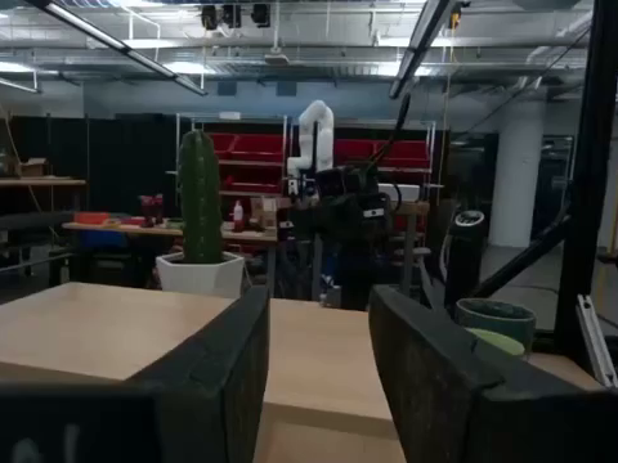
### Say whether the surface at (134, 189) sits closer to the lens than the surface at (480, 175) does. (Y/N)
Y

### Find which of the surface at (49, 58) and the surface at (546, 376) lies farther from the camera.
the surface at (49, 58)

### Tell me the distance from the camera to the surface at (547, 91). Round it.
around 15 ft

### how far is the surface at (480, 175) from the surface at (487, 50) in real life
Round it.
around 4 ft

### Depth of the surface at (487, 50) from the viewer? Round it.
around 14 ft

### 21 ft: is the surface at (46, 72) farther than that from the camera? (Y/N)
N

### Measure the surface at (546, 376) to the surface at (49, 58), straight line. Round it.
around 17 ft

